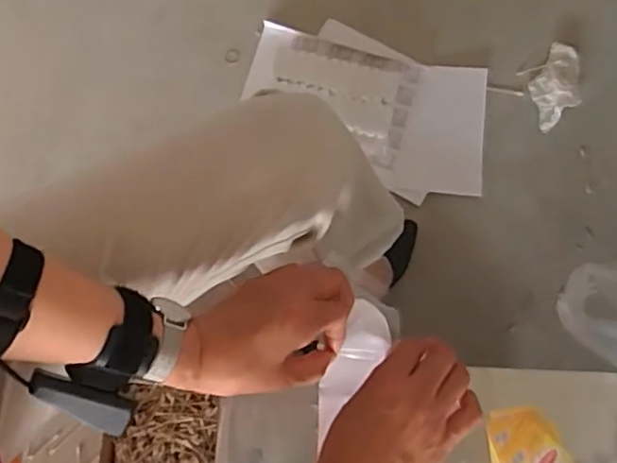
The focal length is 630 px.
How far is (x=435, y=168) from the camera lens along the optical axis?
1.02 m

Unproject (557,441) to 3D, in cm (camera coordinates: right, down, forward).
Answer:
(19.9, 16.9, 50.2)

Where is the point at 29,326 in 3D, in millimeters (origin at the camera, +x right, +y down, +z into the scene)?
(-165, 56, 370)

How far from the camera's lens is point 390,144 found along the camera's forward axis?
1.02 m

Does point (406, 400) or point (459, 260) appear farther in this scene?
point (459, 260)

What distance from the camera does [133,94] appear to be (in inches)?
41.86

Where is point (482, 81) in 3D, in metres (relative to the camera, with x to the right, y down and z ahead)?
(0.286, -0.246, 1.029)

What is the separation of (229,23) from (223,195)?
2.241ft

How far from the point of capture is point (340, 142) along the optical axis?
0.51 m

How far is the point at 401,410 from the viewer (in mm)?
428

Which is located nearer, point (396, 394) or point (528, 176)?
point (396, 394)

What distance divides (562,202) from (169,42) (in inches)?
28.47

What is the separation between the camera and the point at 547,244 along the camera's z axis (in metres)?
0.98

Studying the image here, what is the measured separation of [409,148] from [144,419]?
592 millimetres

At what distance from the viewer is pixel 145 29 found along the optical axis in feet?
3.65

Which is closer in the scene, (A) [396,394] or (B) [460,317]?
(A) [396,394]

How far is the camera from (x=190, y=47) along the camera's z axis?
3.588 ft

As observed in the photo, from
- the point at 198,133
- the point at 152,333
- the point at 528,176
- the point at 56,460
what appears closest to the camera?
the point at 152,333

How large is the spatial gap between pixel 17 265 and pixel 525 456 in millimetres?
402

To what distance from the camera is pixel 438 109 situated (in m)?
1.04

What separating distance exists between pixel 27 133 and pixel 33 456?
509mm

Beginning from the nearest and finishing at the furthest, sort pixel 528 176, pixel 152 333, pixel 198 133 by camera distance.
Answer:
pixel 152 333 → pixel 198 133 → pixel 528 176

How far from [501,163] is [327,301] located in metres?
0.67
